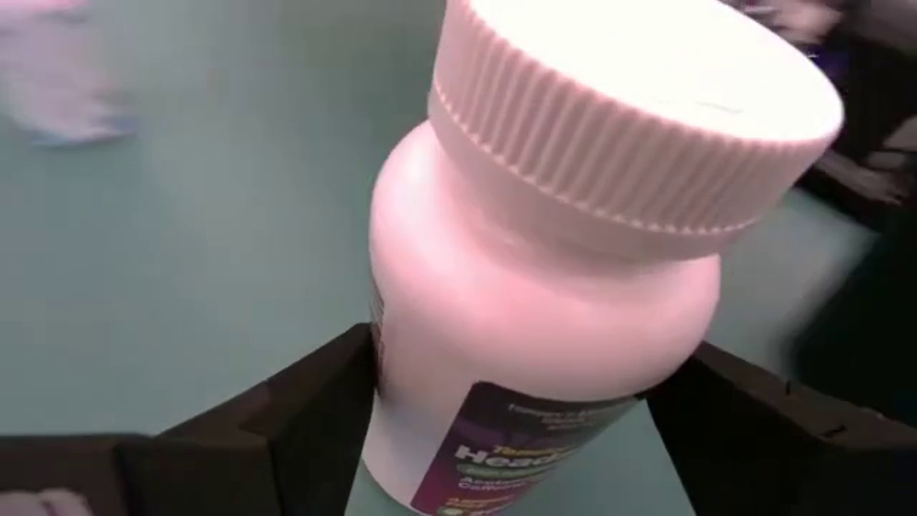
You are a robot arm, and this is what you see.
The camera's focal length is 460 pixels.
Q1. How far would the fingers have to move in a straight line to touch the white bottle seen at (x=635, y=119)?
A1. 7.3 centimetres

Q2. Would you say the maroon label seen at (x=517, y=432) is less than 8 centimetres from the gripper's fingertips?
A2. yes

